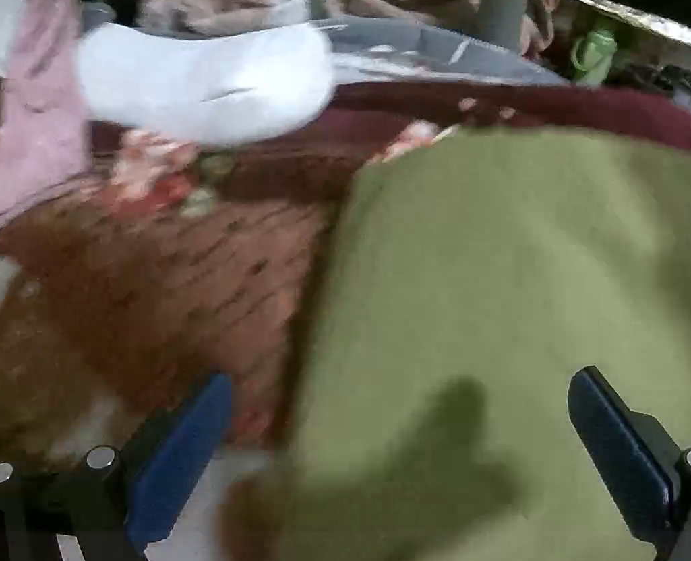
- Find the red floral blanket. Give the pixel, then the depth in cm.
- column 77, row 299, 29.2 cm
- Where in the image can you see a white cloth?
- column 205, row 83
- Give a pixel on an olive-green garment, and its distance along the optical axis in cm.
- column 562, row 326, 14.9 cm
